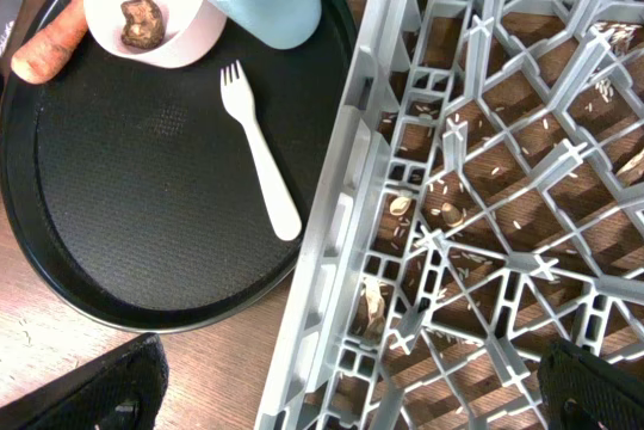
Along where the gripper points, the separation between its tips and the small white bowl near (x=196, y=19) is 26 centimetres.
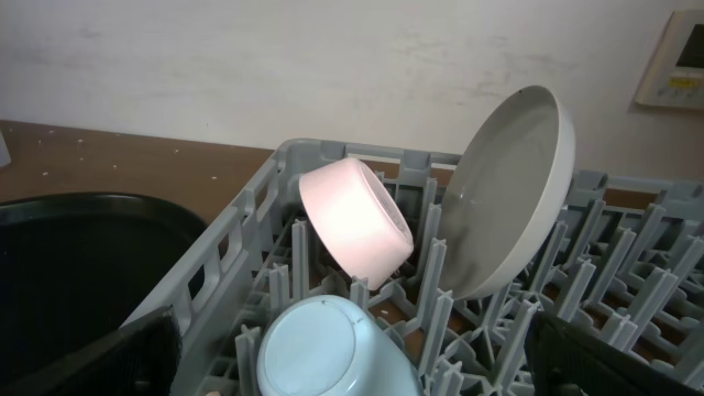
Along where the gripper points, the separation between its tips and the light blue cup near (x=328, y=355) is 4 centimetres.
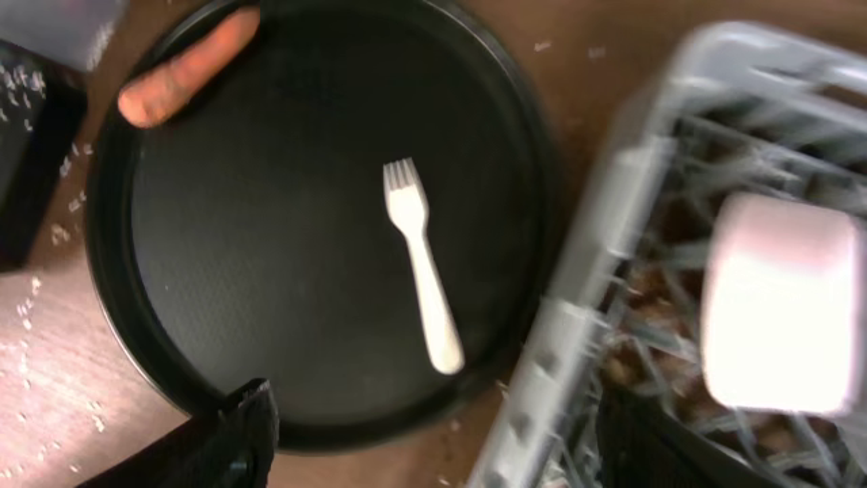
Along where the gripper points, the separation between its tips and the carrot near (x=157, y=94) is 27 centimetres.
